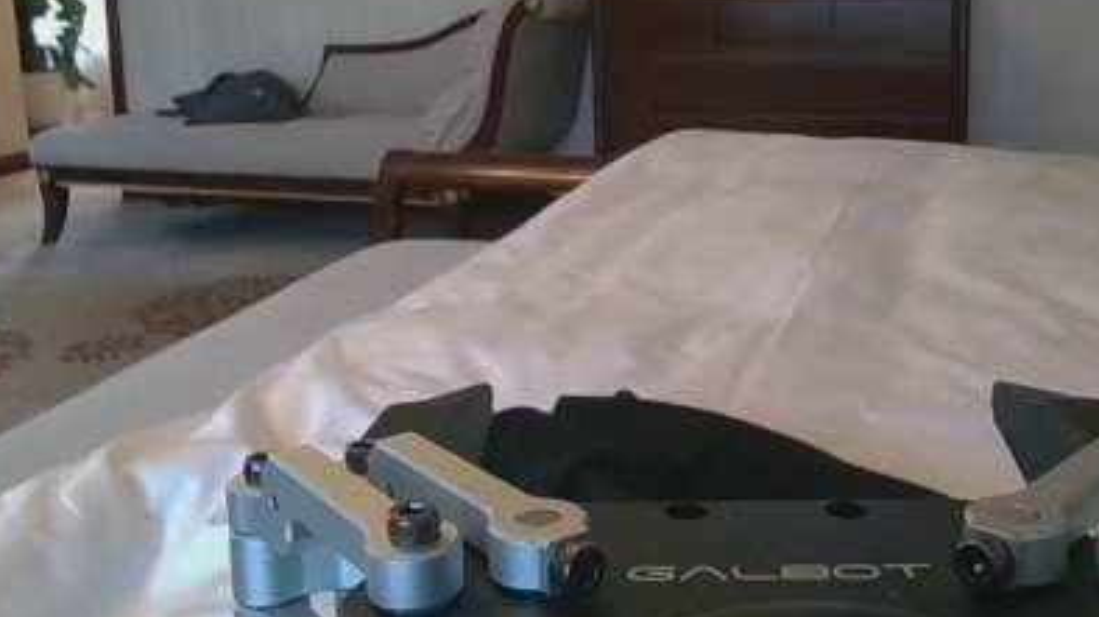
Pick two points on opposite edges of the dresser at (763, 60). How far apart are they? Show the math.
Physical size: about 108.4 cm
Endpoints: (596, 67), (966, 52)
Size in pixels = sqrt((966 - 596)^2 + (67 - 52)^2) = 370 px
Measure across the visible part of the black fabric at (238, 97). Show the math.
Physical size: about 43.0 cm
Endpoints: (173, 100), (296, 95)
Size in pixels = sqrt((296 - 173)^2 + (100 - 95)^2) = 123 px
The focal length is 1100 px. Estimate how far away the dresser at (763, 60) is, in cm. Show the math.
Distance = focal length * physical size / size in pixels = 1100 * 108.4 / 370 = 322.3 cm
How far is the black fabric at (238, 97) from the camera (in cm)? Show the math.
Distance = focal length * physical size / size in pixels = 1100 * 43.0 / 123 = 384.6 cm
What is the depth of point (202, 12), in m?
4.036
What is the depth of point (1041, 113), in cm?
345.3
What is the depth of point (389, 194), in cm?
195.6
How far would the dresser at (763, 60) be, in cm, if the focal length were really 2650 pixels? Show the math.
Distance = focal length * physical size / size in pixels = 2650 * 108.4 / 370 = 776.4 cm
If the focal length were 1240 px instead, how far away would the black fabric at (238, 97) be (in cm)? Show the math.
Distance = focal length * physical size / size in pixels = 1240 * 43.0 / 123 = 433.5 cm
